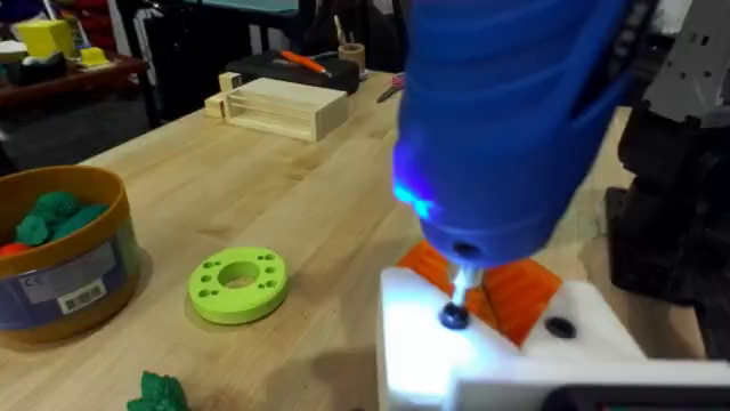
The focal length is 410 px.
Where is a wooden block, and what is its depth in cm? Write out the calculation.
Pixel: (288, 109)
Opposite edges: (224, 98), (346, 119)
Apparent size = √((346 - 224)² + (119 - 98)²) = 124 px
Physical size ≈ 21.6 cm
Depth = focal length × physical size / apparent size = 410 × 21.6 / 124 = 71.4 cm
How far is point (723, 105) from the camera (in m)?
0.33
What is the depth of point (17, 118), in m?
2.99
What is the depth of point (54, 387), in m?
0.31
